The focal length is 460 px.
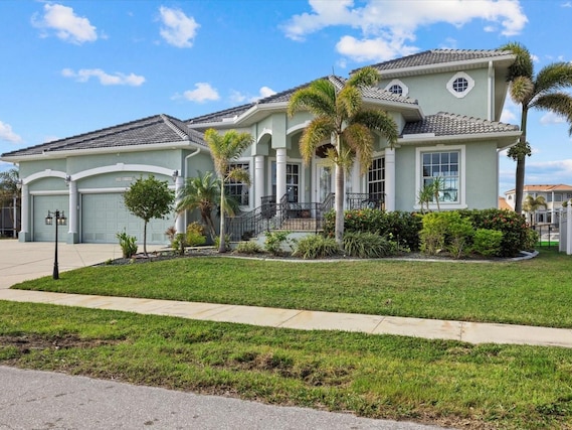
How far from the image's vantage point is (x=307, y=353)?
563 cm

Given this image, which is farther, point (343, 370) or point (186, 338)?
point (186, 338)

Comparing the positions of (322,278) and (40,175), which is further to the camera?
(40,175)

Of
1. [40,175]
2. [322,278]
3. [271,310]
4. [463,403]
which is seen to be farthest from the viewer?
[40,175]

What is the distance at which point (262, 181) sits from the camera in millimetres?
19090

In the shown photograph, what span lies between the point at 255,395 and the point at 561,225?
16.5 m

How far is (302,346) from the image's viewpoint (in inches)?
234

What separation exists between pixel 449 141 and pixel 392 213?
4400 millimetres

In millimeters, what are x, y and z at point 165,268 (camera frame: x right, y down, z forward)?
(-3310, 1462, 12421)

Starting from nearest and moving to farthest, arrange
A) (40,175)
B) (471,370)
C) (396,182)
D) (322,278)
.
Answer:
(471,370) → (322,278) → (396,182) → (40,175)

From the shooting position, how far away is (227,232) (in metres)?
18.9

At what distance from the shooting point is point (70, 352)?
5785mm

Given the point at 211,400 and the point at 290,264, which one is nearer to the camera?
the point at 211,400

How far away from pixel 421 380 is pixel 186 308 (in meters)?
5.05

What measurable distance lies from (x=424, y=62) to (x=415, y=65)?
0.51 m

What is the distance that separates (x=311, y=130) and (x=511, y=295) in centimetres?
712

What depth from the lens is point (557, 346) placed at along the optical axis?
19.6ft

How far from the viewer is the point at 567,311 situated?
7763 millimetres

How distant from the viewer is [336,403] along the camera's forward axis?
424 centimetres

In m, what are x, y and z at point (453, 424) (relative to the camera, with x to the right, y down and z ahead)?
(1.40, 1.75, 3.86)

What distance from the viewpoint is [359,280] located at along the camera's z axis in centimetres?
1033

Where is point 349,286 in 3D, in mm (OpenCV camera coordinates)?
(1364, 1541, 9885)

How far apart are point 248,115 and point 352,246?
743 centimetres
